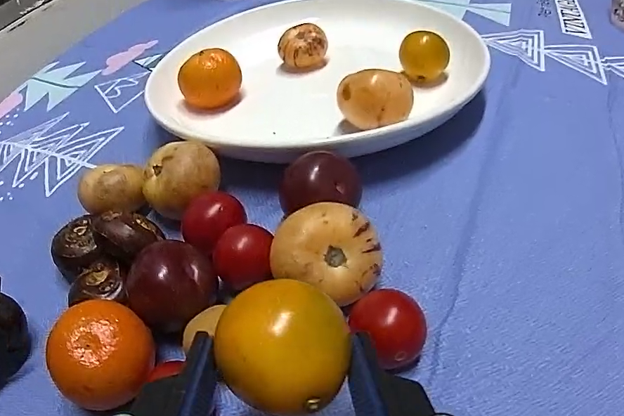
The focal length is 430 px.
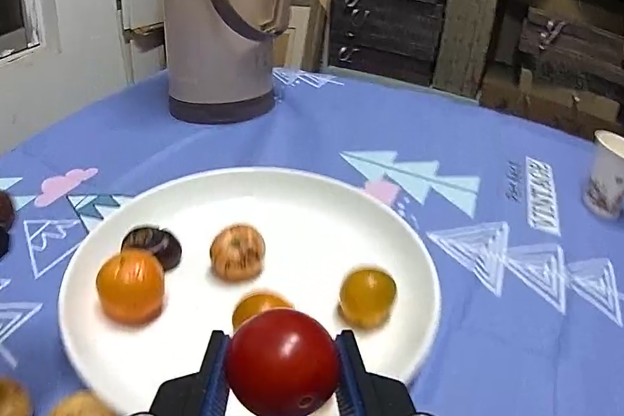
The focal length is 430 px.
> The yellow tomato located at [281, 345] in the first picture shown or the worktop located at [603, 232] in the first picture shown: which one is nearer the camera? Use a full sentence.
Comparing the yellow tomato located at [281, 345] in the first picture shown with the worktop located at [603, 232] in the first picture shown, the nearer to the camera is the yellow tomato.
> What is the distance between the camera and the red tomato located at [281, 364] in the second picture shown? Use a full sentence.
The estimated depth of the red tomato located at [281, 364] in the second picture shown from the camera is 100 mm.
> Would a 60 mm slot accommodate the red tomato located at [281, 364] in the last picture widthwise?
yes
